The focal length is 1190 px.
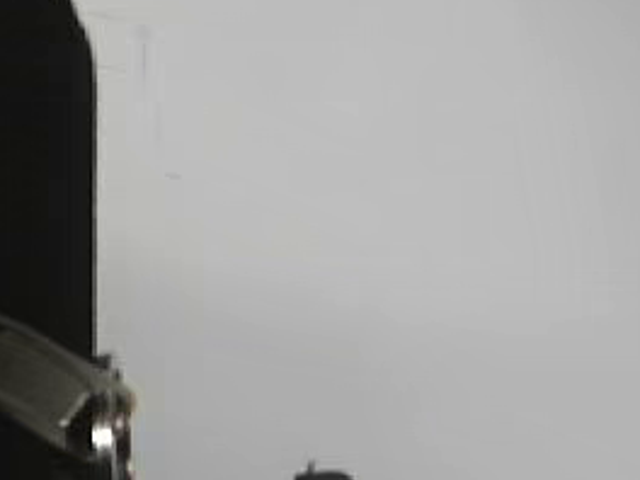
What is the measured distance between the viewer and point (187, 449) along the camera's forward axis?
1.279ft

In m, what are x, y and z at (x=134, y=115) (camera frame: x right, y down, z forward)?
(-0.072, -0.049, 0.463)

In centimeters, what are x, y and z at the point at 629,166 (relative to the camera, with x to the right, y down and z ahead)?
(12.9, -3.0, 52.2)

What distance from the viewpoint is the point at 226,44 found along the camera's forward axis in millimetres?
498

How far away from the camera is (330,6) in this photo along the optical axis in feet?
1.730

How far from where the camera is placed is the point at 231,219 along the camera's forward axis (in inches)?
17.64

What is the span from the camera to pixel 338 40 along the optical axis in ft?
1.696

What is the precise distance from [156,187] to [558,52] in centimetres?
20.6

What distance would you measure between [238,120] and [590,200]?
0.488 feet

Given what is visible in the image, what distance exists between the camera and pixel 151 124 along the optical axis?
0.463 m

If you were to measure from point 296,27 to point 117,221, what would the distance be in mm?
133

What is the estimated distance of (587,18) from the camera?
22.39 inches

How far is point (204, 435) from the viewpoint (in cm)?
39.4

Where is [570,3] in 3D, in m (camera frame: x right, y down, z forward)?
(0.114, -0.107, 0.571)

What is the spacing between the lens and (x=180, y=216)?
1.450ft

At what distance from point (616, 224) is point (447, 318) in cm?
9.5

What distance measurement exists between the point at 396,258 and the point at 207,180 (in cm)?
7.8

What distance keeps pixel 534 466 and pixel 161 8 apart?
238 millimetres
